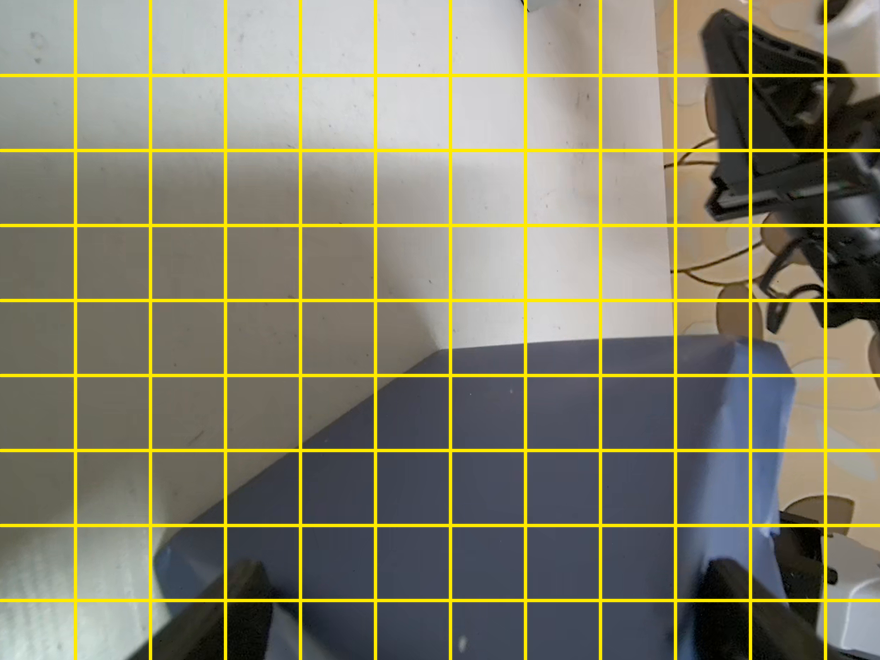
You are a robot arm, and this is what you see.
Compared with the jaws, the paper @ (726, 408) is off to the right.
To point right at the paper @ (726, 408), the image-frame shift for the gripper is up.
